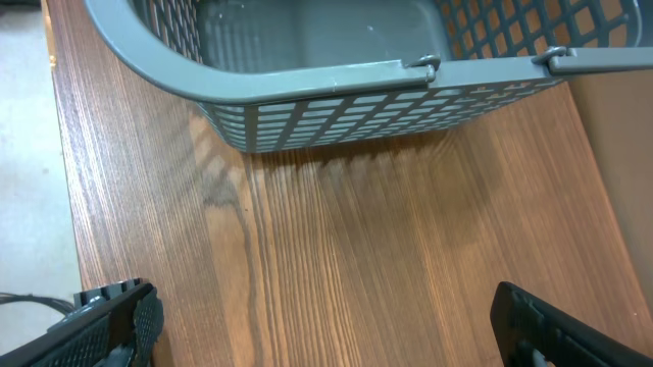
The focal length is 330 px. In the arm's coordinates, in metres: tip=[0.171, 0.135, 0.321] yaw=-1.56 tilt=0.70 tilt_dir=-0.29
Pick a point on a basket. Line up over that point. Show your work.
Basket: pixel (307, 72)
Where the gripper would land: (262, 264)
Gap right in the image ≈ 0.004 m
Gap up in the image ≈ 0.106 m
Image right, in the arm's axes = (cos(yaw), sin(yaw)) = (cos(-1.56), sin(-1.56)) = (0.011, -1.000)
Image up, in the arm's axes = (-sin(yaw), cos(yaw)) = (1.000, 0.011)
Move = gap right × image right + gap up × image up = 0.004 × (0.011, -1.000) + 0.106 × (1.000, 0.011) = (0.106, -0.003) m
New position = tip + move = (0.171, 0.135) + (0.106, -0.003) = (0.277, 0.132) m
Distance to move = √(0.106² + (-0.003)²) = 0.106 m
Lined up before the move (within 0.02 m)? 0.106 ≥ 0.02, so no
